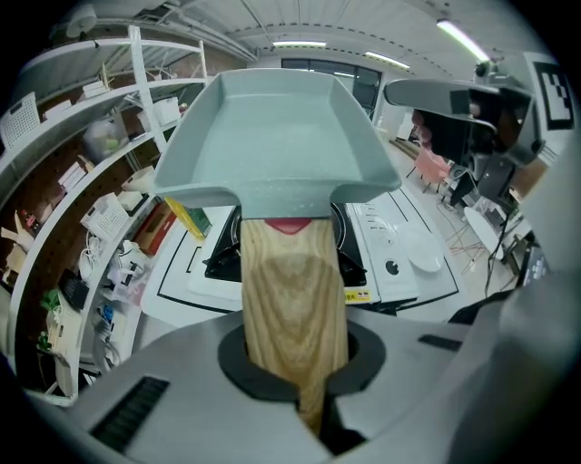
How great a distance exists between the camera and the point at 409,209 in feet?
1.247

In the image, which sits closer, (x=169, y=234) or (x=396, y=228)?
(x=396, y=228)

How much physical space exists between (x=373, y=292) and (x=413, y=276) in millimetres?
78

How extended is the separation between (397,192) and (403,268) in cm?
41.5

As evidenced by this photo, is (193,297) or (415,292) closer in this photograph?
(415,292)

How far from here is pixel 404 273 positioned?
164 mm

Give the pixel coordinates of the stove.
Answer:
(221, 256)

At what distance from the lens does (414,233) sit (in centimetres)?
31.6

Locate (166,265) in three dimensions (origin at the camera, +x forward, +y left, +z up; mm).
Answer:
(259, 306, -85)

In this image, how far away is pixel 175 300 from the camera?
0.214 meters

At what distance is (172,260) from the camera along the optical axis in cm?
26.9

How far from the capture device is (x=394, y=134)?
3798 mm

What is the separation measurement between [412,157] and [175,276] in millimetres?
5379

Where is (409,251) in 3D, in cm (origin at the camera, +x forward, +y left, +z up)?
(28.5, -29.8, -5.2)

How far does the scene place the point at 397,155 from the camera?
305.8 cm

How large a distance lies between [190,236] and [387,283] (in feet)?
1.412

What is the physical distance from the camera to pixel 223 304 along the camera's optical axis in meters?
0.214

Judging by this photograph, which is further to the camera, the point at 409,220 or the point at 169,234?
the point at 169,234
